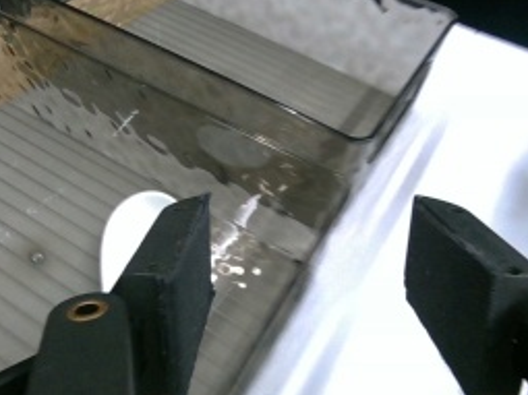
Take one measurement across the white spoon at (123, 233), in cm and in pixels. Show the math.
True size ≈ 4.7 cm
Opposite edges: (100, 266), (155, 190)
Size in the image = √((155 - 100)² + (266 - 190)²) = 94 px
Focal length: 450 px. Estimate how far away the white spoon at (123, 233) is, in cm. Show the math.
Distance = focal length × true size / size in the image = 450 × 4.7 / 94 = 22.5 cm
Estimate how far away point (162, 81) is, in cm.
24.3
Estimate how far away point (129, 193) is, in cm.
26.6
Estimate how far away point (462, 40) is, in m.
0.41
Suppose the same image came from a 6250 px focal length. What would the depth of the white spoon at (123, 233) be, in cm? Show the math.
Distance = focal length × true size / size in the image = 6250 × 4.7 / 94 = 312.5 cm
